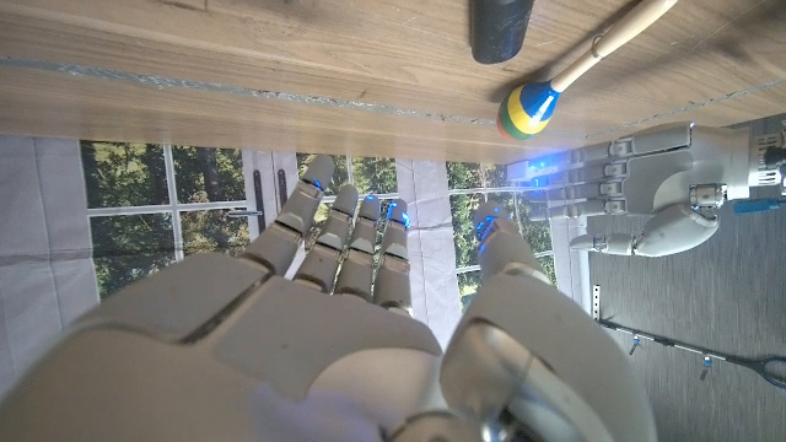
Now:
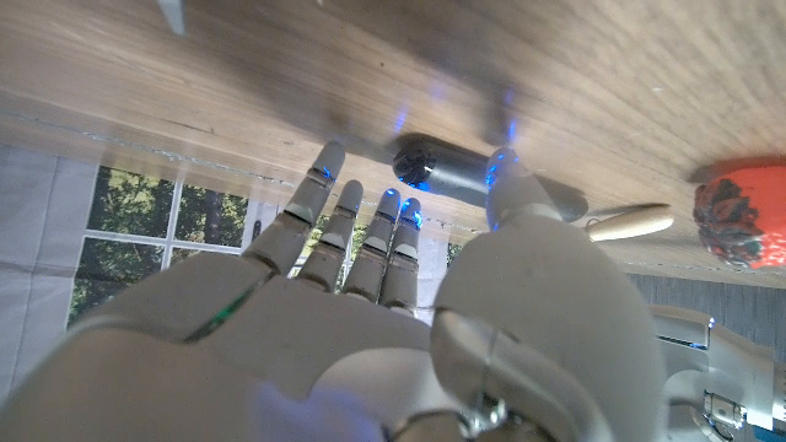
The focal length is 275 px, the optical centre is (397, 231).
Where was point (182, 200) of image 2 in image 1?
[175, 163]
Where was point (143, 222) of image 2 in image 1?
[142, 192]
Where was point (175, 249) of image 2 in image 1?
[182, 213]
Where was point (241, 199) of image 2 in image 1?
[233, 151]
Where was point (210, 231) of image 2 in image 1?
[212, 189]
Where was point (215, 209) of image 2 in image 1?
[210, 166]
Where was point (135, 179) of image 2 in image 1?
[121, 149]
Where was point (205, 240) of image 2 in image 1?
[209, 198]
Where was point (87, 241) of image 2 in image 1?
[93, 220]
